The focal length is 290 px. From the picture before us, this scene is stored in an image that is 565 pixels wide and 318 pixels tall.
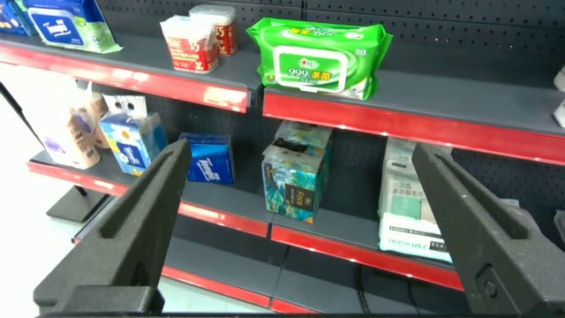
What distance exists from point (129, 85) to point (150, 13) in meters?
0.317

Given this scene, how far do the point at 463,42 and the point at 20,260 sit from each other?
5.281ft

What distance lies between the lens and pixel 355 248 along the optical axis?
27.44 inches

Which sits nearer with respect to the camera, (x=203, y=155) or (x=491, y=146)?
(x=491, y=146)

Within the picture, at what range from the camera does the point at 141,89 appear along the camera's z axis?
1.786ft

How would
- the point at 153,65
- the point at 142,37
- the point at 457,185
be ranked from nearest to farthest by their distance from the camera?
the point at 457,185, the point at 153,65, the point at 142,37

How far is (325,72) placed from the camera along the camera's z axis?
1.448ft

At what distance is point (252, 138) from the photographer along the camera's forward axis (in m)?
0.930

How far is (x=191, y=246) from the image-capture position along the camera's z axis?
105.5 cm

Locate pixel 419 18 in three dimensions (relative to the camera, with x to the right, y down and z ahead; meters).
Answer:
(0.289, -0.302, 0.607)

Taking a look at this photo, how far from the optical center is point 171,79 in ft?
1.707

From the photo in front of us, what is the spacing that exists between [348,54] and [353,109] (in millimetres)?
88

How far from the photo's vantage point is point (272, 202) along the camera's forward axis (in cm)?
74.2

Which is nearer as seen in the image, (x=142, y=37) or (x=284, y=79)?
(x=284, y=79)

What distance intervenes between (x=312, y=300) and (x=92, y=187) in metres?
0.760

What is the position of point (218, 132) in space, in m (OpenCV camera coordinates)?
(-0.208, -0.097, 0.959)

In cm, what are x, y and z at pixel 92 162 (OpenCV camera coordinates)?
(-56.5, -0.1, 86.4)

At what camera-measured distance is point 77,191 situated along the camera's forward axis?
4.411 feet

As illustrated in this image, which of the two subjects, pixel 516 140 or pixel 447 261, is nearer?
pixel 516 140

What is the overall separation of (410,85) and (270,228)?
0.461 meters

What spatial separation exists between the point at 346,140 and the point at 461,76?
371 mm

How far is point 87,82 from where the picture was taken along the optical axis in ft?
2.666

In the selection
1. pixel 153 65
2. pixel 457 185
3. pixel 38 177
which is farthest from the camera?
pixel 38 177
